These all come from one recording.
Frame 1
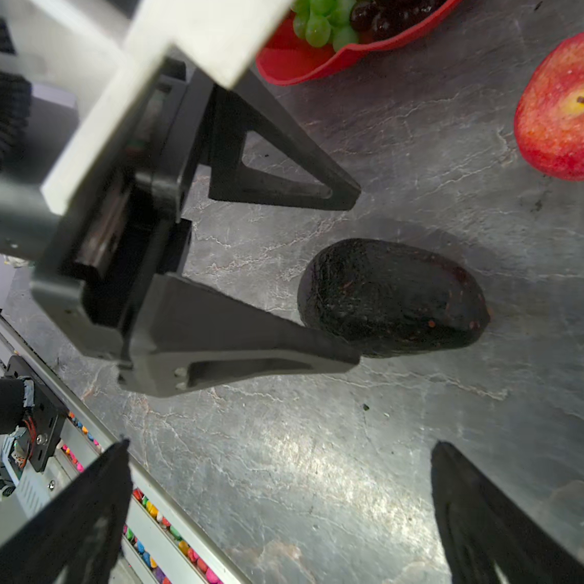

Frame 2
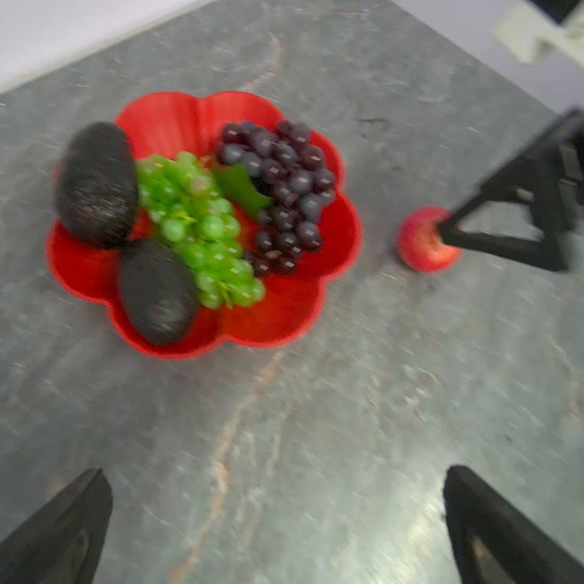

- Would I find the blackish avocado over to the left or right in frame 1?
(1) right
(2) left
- (1)
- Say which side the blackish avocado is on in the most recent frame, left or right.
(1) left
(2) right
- (1)
